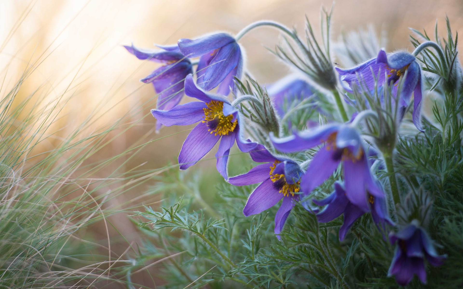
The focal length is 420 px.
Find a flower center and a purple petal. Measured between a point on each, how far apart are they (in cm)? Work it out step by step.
Flower center: pixel (341, 151), depth ≈ 20.2 cm
Purple petal: pixel (304, 139), depth ≈ 18.6 cm
Difference across the image ≈ 2.2 cm
Depth difference = 20.2 - 18.6 = 1.6 cm
Total distance = √(difference across the image² + depth difference²) = √(2.2² + 1.6²) = 2.7 cm
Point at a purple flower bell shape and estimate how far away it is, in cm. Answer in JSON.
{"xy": [331, 158], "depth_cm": 20.1}
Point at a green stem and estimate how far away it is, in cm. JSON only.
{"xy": [392, 177], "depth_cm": 21.9}
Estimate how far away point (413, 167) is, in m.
0.235
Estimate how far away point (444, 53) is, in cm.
25.0
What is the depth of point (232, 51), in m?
0.285
